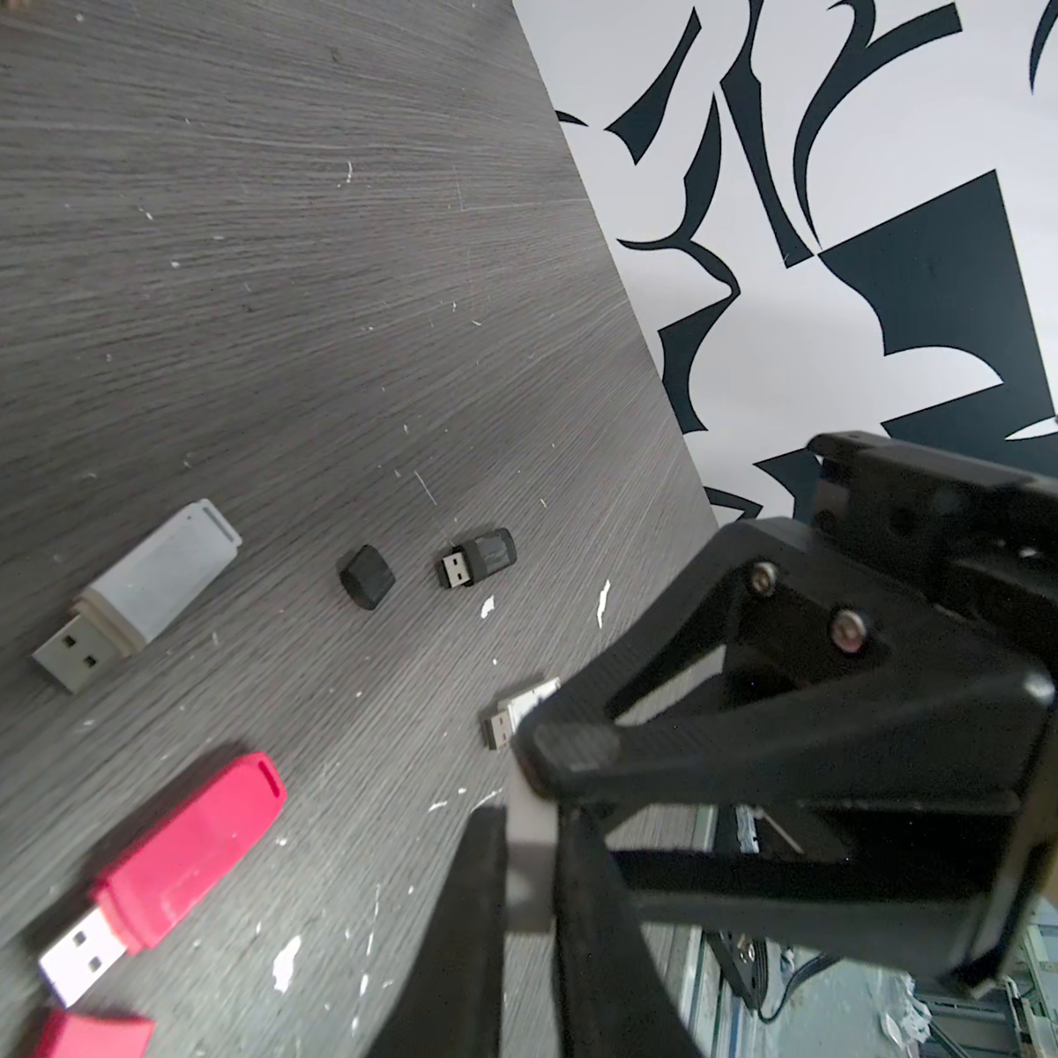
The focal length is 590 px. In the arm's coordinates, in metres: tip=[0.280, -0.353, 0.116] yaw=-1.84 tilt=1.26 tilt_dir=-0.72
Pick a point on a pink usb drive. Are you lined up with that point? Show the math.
Pink usb drive: pixel (172, 868)
Going straight down, the gripper lands at: (216, 863)
Offset right in the picture ≈ -0.010 m
Offset up in the picture ≈ -0.002 m
Picture right, in the arm's axes = (cos(yaw), sin(yaw)) = (cos(-1.84), sin(-1.84)) = (-0.266, -0.964)
Picture up, in the arm's axes = (-sin(yaw), cos(yaw)) = (0.964, -0.266)
Move = offset right · picture right + offset up · picture up = -0.010 · (-0.266, -0.964) + (-0.002) · (0.964, -0.266) = (0.001, 0.010) m
Target = tip + move = (0.280, -0.353) + (0.001, 0.010) = (0.281, -0.343) m
Distance to move = √(0.001² + 0.010²) = 0.010 m
Lined up (within 0.02 m)? 0.010 < 0.02, so yes
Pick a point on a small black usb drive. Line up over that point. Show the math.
Small black usb drive: pixel (483, 556)
Going straight down, the gripper lands at: (216, 863)
Offset right in the picture ≈ 0.093 m
Offset up in the picture ≈ 0.116 m
Picture right, in the arm's axes = (cos(yaw), sin(yaw)) = (cos(-1.84), sin(-1.84)) = (-0.266, -0.964)
Picture up, in the arm's axes = (-sin(yaw), cos(yaw)) = (0.964, -0.266)
Move = offset right · picture right + offset up · picture up = 0.093 · (-0.266, -0.964) + 0.116 · (0.964, -0.266) = (0.087, -0.121) m
Target = tip + move = (0.280, -0.353) + (0.087, -0.121) = (0.367, -0.474) m
Distance to move = √(0.087² + (-0.121)²) = 0.149 m
Lined up to begin with (within 0.02 m)? 0.149 ≥ 0.02, so no
